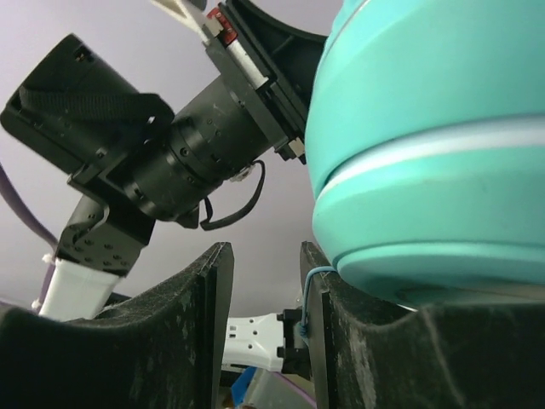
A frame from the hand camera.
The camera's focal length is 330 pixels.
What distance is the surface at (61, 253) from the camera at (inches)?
10.4 in.
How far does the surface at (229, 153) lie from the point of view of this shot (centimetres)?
21.0 cm.
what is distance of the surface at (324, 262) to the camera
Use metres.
0.112 m.
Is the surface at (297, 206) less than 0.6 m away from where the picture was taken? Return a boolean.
False
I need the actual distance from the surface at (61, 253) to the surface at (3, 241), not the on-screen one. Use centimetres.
54.2 cm.
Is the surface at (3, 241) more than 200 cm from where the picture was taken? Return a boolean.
False
